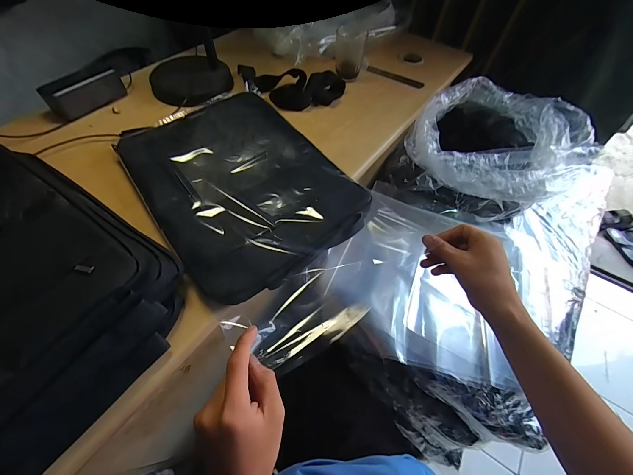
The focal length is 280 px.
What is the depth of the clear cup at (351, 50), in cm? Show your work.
Endpoints: (355, 29), (346, 81)
Real span ≈ 12.0 cm
Apparent span = √((355 - 346)² + (81 - 29)²) = 53 px
Distance = focal length · real span / apparent span = 280 · 12.0 / 53 = 63.4 cm
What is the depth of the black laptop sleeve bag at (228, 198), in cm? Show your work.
Endpoints: (199, 109), (299, 271)
Real span ≈ 30.2 cm
Apparent span = √((299 - 199)² + (271 - 109)²) = 190 px
Distance = focal length · real span / apparent span = 280 · 30.2 / 190 = 44.5 cm
